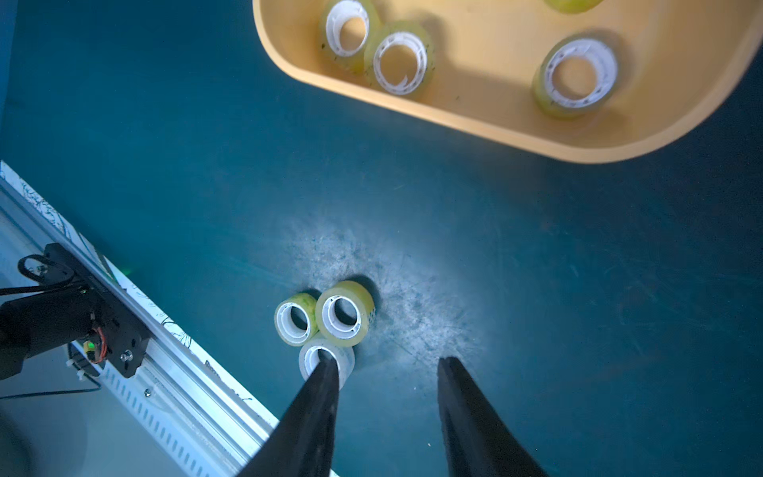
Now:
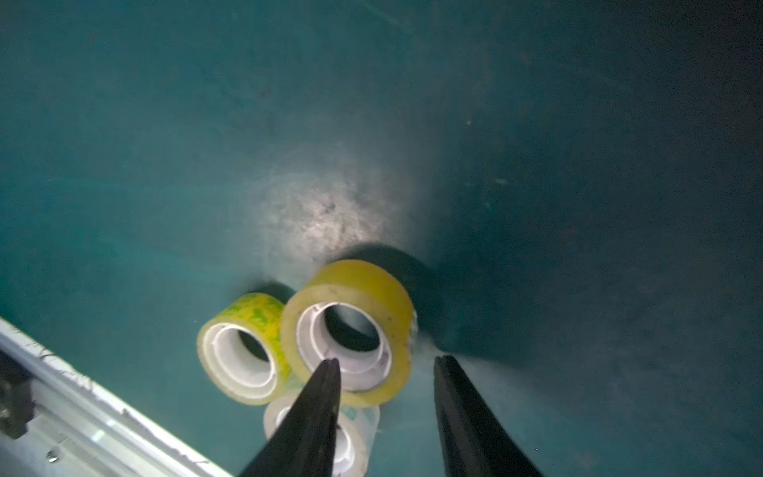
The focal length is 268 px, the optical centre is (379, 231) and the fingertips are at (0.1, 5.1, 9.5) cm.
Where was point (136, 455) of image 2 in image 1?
[204, 394]
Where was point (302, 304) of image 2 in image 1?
[326, 296]
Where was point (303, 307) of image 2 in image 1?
[326, 298]
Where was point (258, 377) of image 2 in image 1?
[300, 333]
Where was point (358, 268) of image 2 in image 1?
[353, 284]
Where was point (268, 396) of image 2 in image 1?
[303, 342]
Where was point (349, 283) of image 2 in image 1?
[348, 288]
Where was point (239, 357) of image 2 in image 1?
[292, 321]
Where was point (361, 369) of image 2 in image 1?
[347, 330]
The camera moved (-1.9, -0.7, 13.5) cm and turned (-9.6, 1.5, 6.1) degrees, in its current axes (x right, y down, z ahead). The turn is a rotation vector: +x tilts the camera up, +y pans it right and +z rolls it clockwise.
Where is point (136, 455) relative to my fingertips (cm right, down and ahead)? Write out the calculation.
In image 1: (204, 394)
Lens distortion: small
With the camera's turn undone = (204, 394) rotated by (9.6, -1.5, -6.1) degrees = (224, 356)
Shift in y = 356 - 455 = -99 px
Pixels from centre = 356 - 231 = 125 px
Depth = (focal length × move down - pixels from centre × move ahead) / shift = (268 × (-0.7) - 125 × 13.5) / (-99) = (-187.6 - 1687.5) / (-99) = -1875.1 / (-99) = 18.9 cm
Right of the camera ≈ -17.2 cm
Down from the camera ≈ 14.8 cm
Offset = (right, down, depth) - fingertips = (-17.2, 14.8, 18.9) - (0.1, 5.1, 9.5) = (-17.3, 9.7, 9.4) cm
Would closing now pinch that exact spot? no
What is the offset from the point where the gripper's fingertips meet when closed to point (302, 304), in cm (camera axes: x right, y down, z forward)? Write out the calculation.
In image 1: (326, 296)
Lens distortion: small, but non-square pixels can throw off triangulation
Depth by eye ≈ 9.3 cm
Right of the camera = (x - centre x) × depth / focal length = (302 - 379) × 9.3 / 268 = -2.7 cm
Down from the camera = (y - centre y) × depth / focal length = (304 - 231) × 9.3 / 268 = 2.5 cm
Offset = (right, down, depth) - fingertips = (-2.7, 2.5, 9.3) - (0.1, 5.1, 9.5) = (-2.8, -2.6, -0.2) cm
Would closing now pinch that exact spot? no
